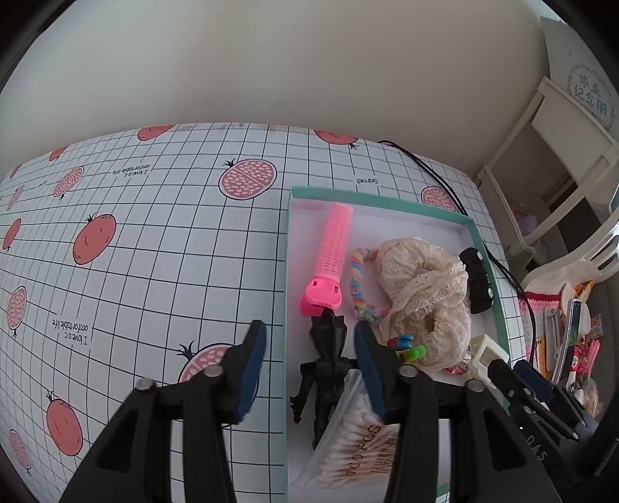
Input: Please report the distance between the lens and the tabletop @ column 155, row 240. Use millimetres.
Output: Approximately 194 millimetres.
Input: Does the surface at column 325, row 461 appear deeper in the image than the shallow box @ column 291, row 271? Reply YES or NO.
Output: NO
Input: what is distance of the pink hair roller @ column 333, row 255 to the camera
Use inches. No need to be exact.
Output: It's roughly 7 inches from the lens.
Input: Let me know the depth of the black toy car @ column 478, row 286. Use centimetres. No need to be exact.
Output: Approximately 20 centimetres.
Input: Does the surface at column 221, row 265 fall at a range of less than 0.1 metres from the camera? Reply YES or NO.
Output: NO
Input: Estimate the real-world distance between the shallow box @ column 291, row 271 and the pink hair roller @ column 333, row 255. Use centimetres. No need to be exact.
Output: It's about 4 centimetres.
